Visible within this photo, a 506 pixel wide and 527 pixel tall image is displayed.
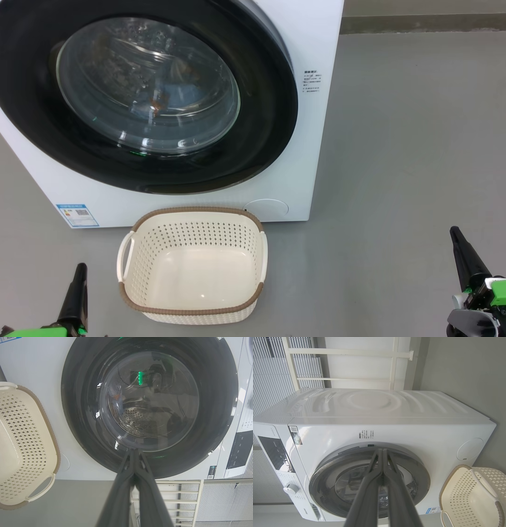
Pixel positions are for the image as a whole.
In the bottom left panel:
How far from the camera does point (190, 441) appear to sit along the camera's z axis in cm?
38.0

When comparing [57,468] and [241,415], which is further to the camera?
[57,468]

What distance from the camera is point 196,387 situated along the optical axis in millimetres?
328

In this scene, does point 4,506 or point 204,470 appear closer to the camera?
point 4,506

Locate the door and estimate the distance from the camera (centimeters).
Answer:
(80,402), 37.6 centimeters

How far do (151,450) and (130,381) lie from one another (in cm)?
22.3

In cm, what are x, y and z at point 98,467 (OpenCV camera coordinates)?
(-10.8, 14.0, 51.0)

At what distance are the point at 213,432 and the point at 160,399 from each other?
0.585ft

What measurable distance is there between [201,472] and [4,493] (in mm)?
606

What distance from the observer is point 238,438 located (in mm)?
373

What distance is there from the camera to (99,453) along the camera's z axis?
421 mm

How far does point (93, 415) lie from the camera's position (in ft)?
1.304

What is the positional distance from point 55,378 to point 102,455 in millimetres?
273

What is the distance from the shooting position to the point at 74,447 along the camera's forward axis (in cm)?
48.8

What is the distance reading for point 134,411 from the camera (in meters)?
0.409

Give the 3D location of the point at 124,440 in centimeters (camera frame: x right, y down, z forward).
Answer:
(-0.7, 3.2, 44.6)

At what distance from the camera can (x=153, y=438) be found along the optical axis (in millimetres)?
422
